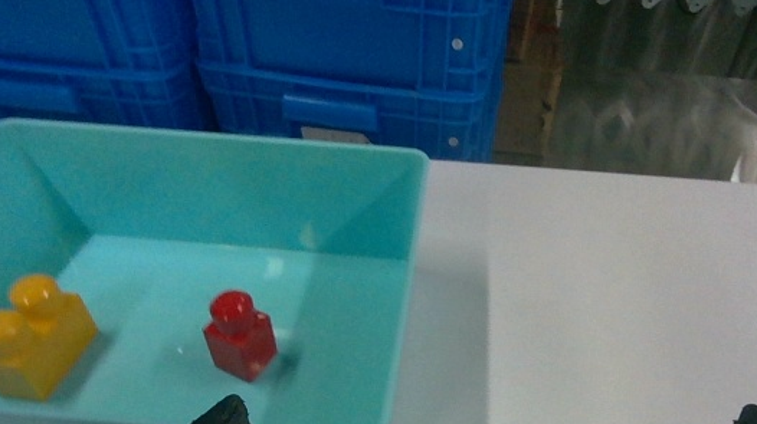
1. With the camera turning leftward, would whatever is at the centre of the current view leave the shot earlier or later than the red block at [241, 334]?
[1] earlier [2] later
[1]
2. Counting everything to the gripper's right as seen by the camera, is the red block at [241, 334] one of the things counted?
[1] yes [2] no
[2]
